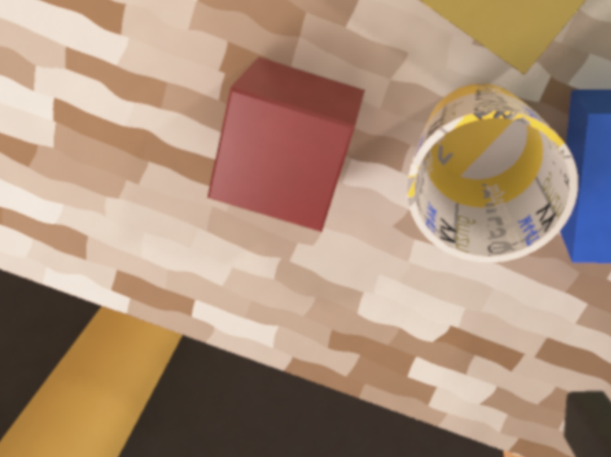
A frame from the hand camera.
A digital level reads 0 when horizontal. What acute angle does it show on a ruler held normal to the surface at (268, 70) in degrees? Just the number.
0
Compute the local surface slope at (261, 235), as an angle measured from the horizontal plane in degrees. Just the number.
0
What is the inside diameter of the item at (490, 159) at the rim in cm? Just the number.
5.5
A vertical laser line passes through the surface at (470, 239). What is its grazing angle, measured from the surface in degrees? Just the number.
6
